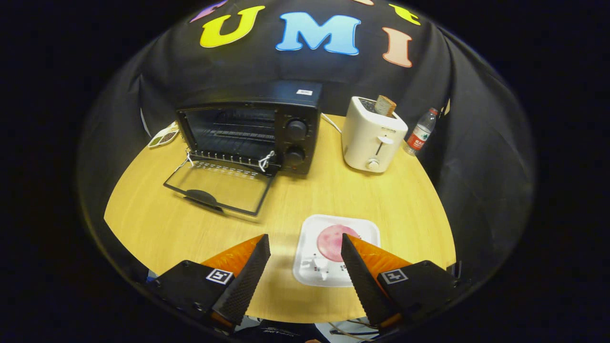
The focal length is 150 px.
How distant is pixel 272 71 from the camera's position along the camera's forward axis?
492mm

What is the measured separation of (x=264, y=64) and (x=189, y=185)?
0.601 metres

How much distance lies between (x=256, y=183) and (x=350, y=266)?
0.292m

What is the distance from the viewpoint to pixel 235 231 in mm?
249

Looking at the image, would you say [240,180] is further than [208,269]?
Yes

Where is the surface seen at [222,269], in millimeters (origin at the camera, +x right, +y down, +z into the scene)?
(-57, 72, 68)

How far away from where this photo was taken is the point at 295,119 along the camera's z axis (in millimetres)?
249

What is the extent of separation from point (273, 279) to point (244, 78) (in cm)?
78.7

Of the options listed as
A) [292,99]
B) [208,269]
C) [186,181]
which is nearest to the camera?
[208,269]

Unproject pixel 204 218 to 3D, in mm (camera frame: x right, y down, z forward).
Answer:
(-225, 110, 257)

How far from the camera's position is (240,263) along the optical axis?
0.082 metres

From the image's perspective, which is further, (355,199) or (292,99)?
(355,199)

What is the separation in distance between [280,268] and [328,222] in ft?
0.450

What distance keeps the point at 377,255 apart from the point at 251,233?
0.233 meters

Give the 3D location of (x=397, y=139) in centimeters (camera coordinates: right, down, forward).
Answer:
(20.6, -9.2, 31.0)

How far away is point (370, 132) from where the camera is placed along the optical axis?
12.29 inches

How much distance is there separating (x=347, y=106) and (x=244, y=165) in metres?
0.546

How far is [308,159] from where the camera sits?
0.320m

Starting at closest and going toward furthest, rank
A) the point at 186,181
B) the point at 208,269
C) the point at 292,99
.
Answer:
the point at 208,269
the point at 292,99
the point at 186,181

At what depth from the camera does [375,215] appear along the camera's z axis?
1.013 feet

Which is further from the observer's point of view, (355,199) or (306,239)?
(355,199)

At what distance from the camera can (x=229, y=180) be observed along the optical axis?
335mm

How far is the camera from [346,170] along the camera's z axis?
0.410m
